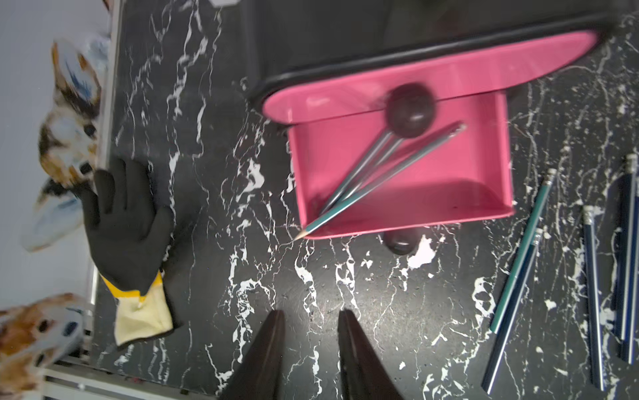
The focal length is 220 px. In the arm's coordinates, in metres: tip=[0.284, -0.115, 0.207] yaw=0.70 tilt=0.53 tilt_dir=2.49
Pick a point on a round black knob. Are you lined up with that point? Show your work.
Round black knob: at (411, 100)
Going straight down, the gripper lands at: (331, 244)
Gap right in the picture ≈ 0.054 m
Gap up in the picture ≈ 0.103 m
Picture right, in the arm's axes = (cos(yaw), sin(yaw)) = (cos(0.70), sin(0.70)) = (0.765, 0.644)
Picture up, in the arm's axes = (-sin(yaw), cos(yaw)) = (-0.644, 0.765)
Move = gap right * picture right + gap up * picture up = 0.054 * (0.765, 0.644) + 0.103 * (-0.644, 0.765) = (-0.025, 0.114) m
Target = tip + move = (0.284, -0.115) + (-0.025, 0.114) = (0.259, -0.001) m
Distance to move = sqrt((-0.025)^2 + 0.114^2) = 0.117 m
Lined up (within 0.02 m)? 0.117 >= 0.02, so no
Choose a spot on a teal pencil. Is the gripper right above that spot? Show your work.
Teal pencil: at (451, 129)
Going straight down, the gripper lands at: (331, 244)
Gap right in the picture ≈ 0.111 m
Gap up in the picture ≈ 0.110 m
Picture right, in the arm's axes = (cos(yaw), sin(yaw)) = (cos(0.70), sin(0.70)) = (0.765, 0.644)
Picture up, in the arm's axes = (-sin(yaw), cos(yaw)) = (-0.644, 0.765)
Move = gap right * picture right + gap up * picture up = 0.111 * (0.765, 0.644) + 0.110 * (-0.644, 0.765) = (0.014, 0.156) m
Target = tip + move = (0.284, -0.115) + (0.014, 0.156) = (0.298, 0.041) m
Distance to move = sqrt(0.014^2 + 0.156^2) = 0.157 m
Lined up (within 0.02 m)? 0.157 >= 0.02, so no
